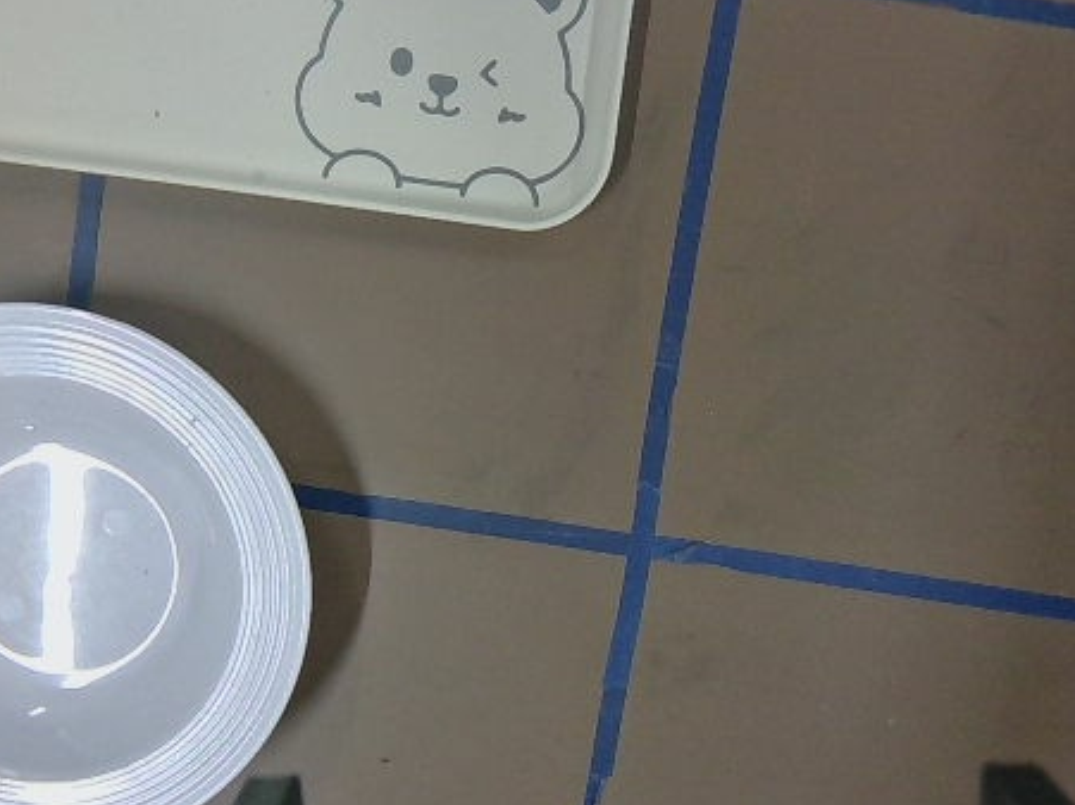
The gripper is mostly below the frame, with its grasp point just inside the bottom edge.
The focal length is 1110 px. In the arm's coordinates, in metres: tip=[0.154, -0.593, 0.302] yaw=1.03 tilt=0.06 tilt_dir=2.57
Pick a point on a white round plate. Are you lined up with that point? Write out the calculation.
White round plate: at (48, 560)
Going straight down, the gripper lands at: (587, 507)
Gap right in the picture ≈ -0.223 m
Gap up in the picture ≈ -0.016 m
Picture right, in the arm's axes = (cos(yaw), sin(yaw)) = (cos(1.03), sin(1.03)) = (0.515, 0.857)
Picture up, in the arm's axes = (-sin(yaw), cos(yaw)) = (-0.857, 0.515)
Move = gap right · picture right + gap up · picture up = -0.223 · (0.515, 0.857) + (-0.016) · (-0.857, 0.515) = (-0.101, -0.199) m
Goal = tip + move = (0.154, -0.593) + (-0.101, -0.199) = (0.053, -0.792) m
Length of the move = √((-0.101)² + (-0.199)²) = 0.223 m
Lined up (within 0.02 m)? 0.223 ≥ 0.02, so no
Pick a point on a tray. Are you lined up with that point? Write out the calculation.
Tray: at (365, 15)
Going straight down, the gripper lands at: (587, 507)
Gap right in the picture ≈ -0.084 m
Gap up in the picture ≈ 0.200 m
Picture right, in the arm's axes = (cos(yaw), sin(yaw)) = (cos(1.03), sin(1.03)) = (0.515, 0.857)
Picture up, in the arm's axes = (-sin(yaw), cos(yaw)) = (-0.857, 0.515)
Move = gap right · picture right + gap up · picture up = -0.084 · (0.515, 0.857) + 0.200 · (-0.857, 0.515) = (-0.215, 0.031) m
Goal = tip + move = (0.154, -0.593) + (-0.215, 0.031) = (-0.061, -0.562) m
Length of the move = √((-0.215)² + 0.031²) = 0.217 m
Lined up (within 0.02 m)? 0.217 ≥ 0.02, so no
